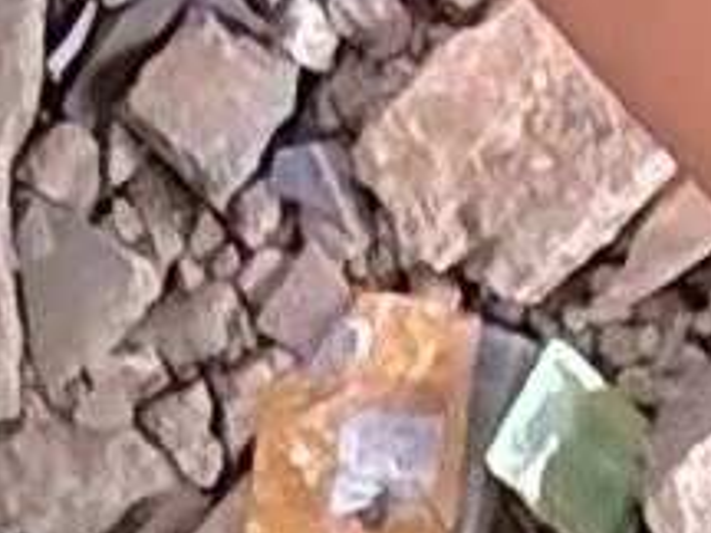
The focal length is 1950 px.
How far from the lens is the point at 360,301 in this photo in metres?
0.680

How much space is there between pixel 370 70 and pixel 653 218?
0.114 metres

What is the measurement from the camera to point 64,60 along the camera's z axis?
69.5 cm

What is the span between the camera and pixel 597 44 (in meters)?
0.296

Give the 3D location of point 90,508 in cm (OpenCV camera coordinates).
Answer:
(-9.0, 8.2, 67.7)

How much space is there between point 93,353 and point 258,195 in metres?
0.078

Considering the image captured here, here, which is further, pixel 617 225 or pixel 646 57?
pixel 617 225

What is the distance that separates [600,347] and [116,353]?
0.168 metres

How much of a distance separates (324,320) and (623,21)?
40.1cm

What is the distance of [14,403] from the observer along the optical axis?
676mm

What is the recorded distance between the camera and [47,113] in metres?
0.691

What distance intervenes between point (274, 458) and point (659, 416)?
133 millimetres

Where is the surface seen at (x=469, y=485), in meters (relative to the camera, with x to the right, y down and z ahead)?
(0.039, 0.074, 0.667)

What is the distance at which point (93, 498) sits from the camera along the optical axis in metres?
0.677

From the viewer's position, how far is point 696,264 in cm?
67.4

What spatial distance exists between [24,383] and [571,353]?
187 mm

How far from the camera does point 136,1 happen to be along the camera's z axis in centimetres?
69.5

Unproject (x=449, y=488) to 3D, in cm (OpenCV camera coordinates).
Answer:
(3.2, 7.6, 66.7)

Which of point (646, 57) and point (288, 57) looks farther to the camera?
point (288, 57)

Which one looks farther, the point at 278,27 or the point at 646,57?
the point at 278,27

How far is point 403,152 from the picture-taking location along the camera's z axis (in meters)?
0.670
